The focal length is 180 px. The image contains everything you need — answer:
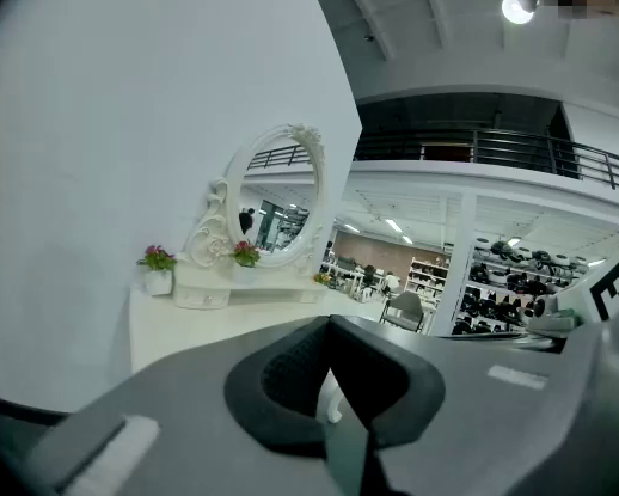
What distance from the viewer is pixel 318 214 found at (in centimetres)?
97.3

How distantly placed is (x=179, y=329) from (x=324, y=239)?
2.890 feet

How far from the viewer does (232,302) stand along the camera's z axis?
643 mm

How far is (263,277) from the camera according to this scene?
0.767 m

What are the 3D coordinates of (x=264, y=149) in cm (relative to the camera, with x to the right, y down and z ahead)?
(-18.8, -38.9, 65.9)

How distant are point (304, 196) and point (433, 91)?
403.6 cm

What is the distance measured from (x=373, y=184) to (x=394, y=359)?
344.5 centimetres

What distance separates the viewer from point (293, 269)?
3.056ft

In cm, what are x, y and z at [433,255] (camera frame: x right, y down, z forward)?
(424.3, 33.3, 539.8)

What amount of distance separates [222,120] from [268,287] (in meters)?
0.640

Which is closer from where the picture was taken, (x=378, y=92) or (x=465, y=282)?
(x=465, y=282)

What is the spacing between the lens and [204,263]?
1.983 ft

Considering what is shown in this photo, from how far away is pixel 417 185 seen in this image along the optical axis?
8.120ft

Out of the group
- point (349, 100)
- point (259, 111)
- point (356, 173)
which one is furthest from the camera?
point (356, 173)

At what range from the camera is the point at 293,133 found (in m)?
0.693

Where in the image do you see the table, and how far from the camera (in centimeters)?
(188, 323), 43.1 centimeters

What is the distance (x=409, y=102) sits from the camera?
9.509ft

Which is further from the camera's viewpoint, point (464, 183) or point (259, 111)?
point (464, 183)
